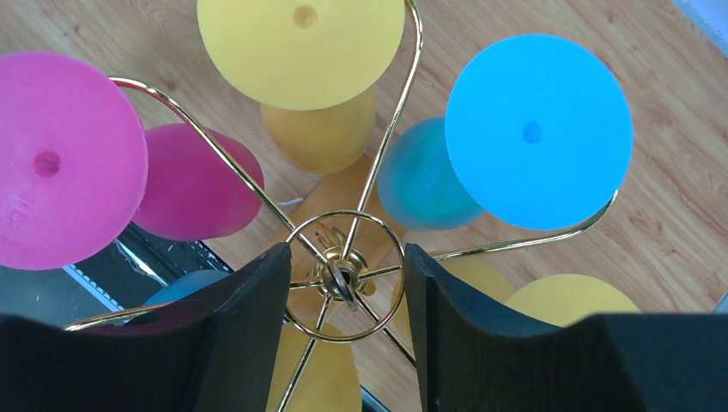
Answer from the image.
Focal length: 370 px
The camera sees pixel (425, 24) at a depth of 0.495m.
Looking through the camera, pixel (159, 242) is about 0.449m away.
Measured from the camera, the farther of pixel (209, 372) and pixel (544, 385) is pixel (209, 372).
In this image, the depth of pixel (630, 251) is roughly 0.515m.
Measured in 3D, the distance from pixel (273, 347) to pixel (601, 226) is 0.538m.
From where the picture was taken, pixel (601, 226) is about 0.512m away.
